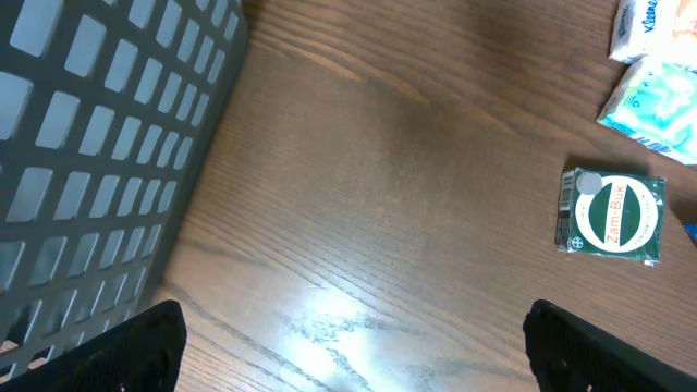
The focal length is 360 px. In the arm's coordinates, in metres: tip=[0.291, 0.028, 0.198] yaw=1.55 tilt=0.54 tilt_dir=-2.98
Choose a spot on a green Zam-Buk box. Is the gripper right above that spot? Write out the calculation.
Green Zam-Buk box: pixel (611, 201)
Going straight down, the gripper lands at: (375, 255)
Gap right in the image ≈ 0.174 m
Gap up in the image ≈ 0.046 m
Image right, in the arm's axes = (cos(yaw), sin(yaw)) = (cos(1.55), sin(1.55)) = (0.021, 1.000)
Image up, in the arm's axes = (-sin(yaw), cos(yaw)) = (-1.000, 0.021)
Move = gap right × image right + gap up × image up = 0.174 × (0.021, 1.000) + 0.046 × (-1.000, 0.021) = (-0.042, 0.175) m
Target = tip + move = (0.291, 0.028) + (-0.042, 0.175) = (0.249, 0.203) m
Length of the move = √((-0.042)² + 0.175²) = 0.180 m
Lined up (within 0.02 m)? 0.180 ≥ 0.02, so no
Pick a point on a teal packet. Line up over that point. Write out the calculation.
Teal packet: pixel (649, 110)
Going straight down, the gripper lands at: (375, 255)
Gap right in the image ≈ 0.199 m
Gap up in the image ≈ 0.111 m
Image right, in the arm's axes = (cos(yaw), sin(yaw)) = (cos(1.55), sin(1.55)) = (0.021, 1.000)
Image up, in the arm's axes = (-sin(yaw), cos(yaw)) = (-1.000, 0.021)
Move = gap right × image right + gap up × image up = 0.199 × (0.021, 1.000) + 0.111 × (-1.000, 0.021) = (-0.107, 0.201) m
Target = tip + move = (0.291, 0.028) + (-0.107, 0.201) = (0.184, 0.229) m
Length of the move = √((-0.107)² + 0.201²) = 0.228 m
Lined up before the move (within 0.02 m)? 0.228 ≥ 0.02, so no
